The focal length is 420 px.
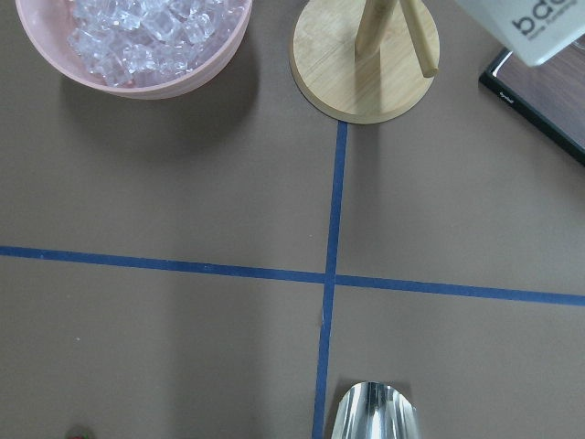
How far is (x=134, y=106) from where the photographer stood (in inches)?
17.04

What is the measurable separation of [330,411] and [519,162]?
0.307 metres

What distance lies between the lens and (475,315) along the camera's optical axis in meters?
0.410

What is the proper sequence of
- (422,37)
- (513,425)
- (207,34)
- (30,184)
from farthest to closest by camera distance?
(30,184), (513,425), (207,34), (422,37)

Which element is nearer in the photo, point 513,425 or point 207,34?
point 207,34

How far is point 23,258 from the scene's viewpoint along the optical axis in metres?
0.423

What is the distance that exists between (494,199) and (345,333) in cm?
19.8

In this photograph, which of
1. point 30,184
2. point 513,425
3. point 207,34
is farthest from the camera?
point 30,184

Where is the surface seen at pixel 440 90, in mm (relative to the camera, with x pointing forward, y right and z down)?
(428, 148, -130)

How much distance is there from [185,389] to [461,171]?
1.134 ft

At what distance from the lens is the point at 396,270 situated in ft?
1.362

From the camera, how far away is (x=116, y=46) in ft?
1.253

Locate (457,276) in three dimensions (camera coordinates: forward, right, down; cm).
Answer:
(41.4, 16.0, 5.7)

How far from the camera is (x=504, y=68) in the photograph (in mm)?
419

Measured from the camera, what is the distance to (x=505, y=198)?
0.418 meters

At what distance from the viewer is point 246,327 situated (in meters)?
0.414

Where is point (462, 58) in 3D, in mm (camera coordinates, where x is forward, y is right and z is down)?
(430, 172, -163)

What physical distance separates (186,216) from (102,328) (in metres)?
0.138

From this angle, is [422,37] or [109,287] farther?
[109,287]

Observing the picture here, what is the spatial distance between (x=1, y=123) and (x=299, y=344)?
0.379m

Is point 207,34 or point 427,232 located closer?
point 207,34

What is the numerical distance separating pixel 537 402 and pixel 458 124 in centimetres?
28.0

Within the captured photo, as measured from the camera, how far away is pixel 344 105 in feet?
1.374
